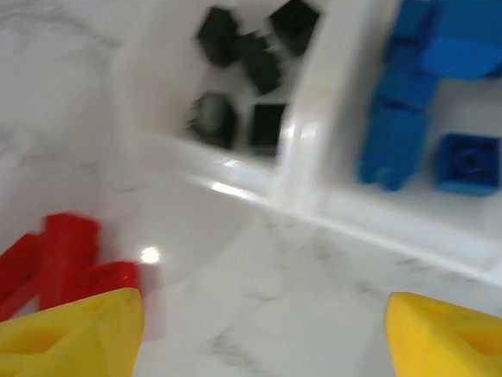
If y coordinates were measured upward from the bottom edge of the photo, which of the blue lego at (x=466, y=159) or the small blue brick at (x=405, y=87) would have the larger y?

the small blue brick

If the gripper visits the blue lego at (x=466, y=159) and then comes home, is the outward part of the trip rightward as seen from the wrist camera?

yes

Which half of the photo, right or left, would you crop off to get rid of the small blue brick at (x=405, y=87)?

right

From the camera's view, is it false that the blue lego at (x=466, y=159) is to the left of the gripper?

yes

